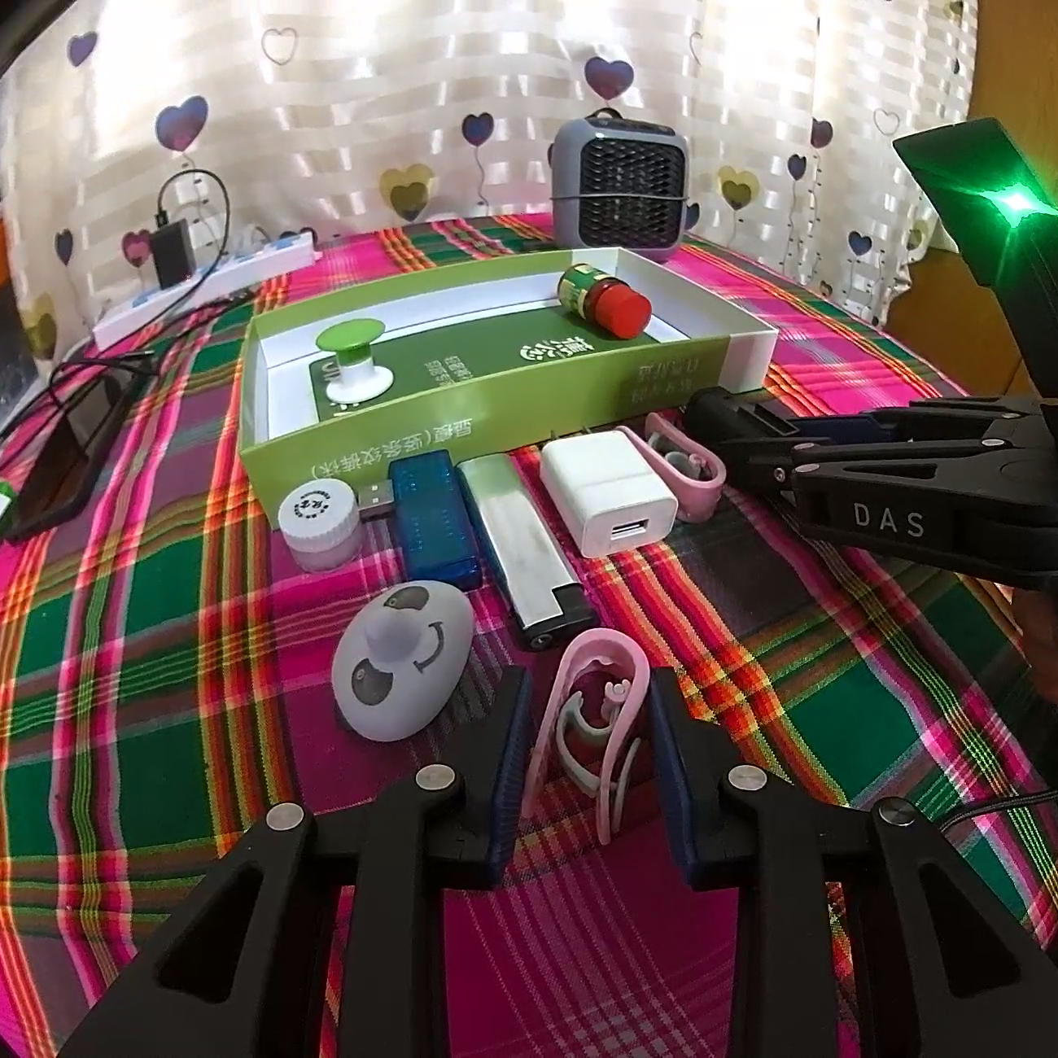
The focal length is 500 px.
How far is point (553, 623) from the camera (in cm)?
13.0
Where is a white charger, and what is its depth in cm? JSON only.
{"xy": [612, 497], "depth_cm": 14.9}
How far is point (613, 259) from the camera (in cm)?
29.7
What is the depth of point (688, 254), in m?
0.431
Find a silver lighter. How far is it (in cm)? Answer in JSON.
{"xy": [523, 561], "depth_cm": 14.4}
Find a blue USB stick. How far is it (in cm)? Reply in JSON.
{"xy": [435, 521], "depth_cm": 14.5}
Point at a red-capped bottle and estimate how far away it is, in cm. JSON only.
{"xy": [608, 300], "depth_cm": 24.4}
